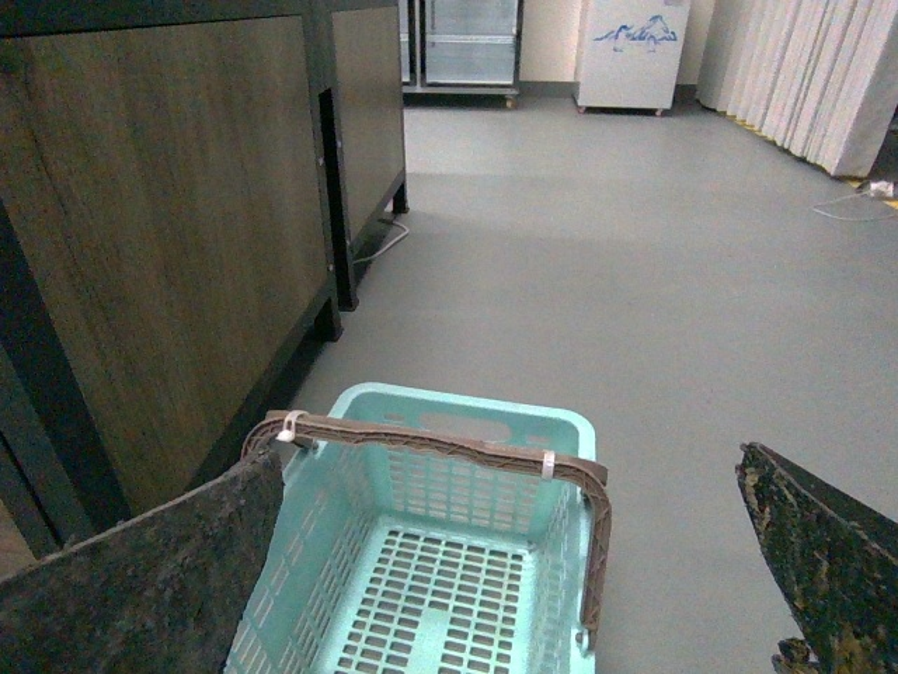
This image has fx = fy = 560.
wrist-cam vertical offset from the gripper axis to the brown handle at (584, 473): down: 204 millimeters
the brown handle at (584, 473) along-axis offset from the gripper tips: 211 millimeters
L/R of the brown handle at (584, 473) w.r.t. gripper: right
